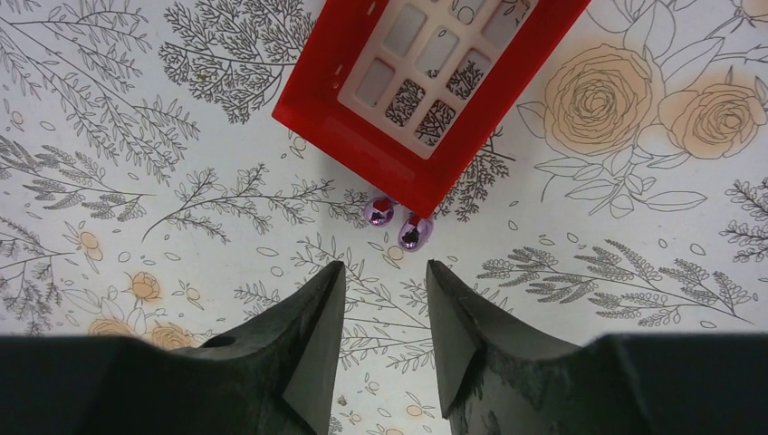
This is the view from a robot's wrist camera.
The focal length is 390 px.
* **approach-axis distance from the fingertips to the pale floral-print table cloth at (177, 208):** 4.7 cm
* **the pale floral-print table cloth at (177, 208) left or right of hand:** left
